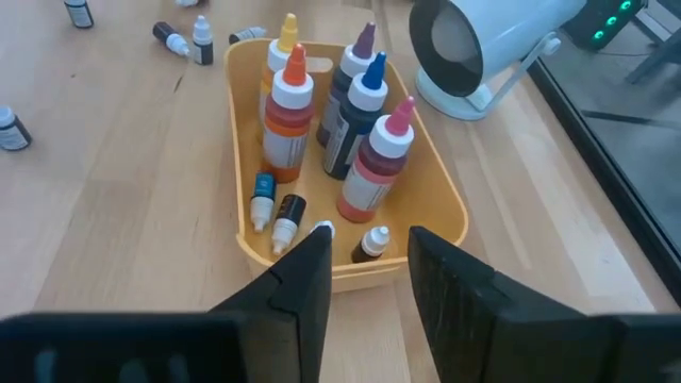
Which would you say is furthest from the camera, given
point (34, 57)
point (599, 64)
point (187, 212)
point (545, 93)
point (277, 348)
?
point (599, 64)

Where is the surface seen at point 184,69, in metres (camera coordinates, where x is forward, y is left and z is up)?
(0.362, 0.163, 0.129)

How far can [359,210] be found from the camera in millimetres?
280

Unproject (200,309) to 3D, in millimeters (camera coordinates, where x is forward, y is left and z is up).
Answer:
(229, 92, -77)

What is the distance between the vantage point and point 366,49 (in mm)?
265

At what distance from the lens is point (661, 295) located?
0.33m

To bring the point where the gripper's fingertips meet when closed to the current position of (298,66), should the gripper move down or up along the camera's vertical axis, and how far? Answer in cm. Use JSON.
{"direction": "up", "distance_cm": 10.0}

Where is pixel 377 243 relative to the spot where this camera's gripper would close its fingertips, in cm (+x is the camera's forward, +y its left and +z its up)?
(14.4, -1.7, -1.8)

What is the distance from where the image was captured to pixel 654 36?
3.11m

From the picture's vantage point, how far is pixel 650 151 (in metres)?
2.34

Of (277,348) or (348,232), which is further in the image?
(348,232)

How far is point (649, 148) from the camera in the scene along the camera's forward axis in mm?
2370

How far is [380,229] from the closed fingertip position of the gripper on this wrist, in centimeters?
14.4

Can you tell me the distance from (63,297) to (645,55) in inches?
169.38

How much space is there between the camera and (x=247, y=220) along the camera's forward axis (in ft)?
0.90

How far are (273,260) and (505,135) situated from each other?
1.081ft

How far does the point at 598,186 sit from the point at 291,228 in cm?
38.1

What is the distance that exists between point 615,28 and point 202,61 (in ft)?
12.85

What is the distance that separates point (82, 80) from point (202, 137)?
5.04 inches

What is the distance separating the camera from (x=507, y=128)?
438mm

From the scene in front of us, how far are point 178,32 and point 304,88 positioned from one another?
0.26m

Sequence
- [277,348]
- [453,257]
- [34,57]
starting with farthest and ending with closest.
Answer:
[34,57] → [453,257] → [277,348]

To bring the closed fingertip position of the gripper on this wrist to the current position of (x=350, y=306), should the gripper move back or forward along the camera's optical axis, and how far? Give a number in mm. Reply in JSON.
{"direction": "forward", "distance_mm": 146}

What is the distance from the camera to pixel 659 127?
258.9 centimetres

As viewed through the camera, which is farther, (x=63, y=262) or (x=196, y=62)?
(x=196, y=62)

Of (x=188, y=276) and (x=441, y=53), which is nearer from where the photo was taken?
(x=188, y=276)

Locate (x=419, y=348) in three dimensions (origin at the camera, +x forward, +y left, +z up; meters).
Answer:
(0.249, -0.058, -0.112)
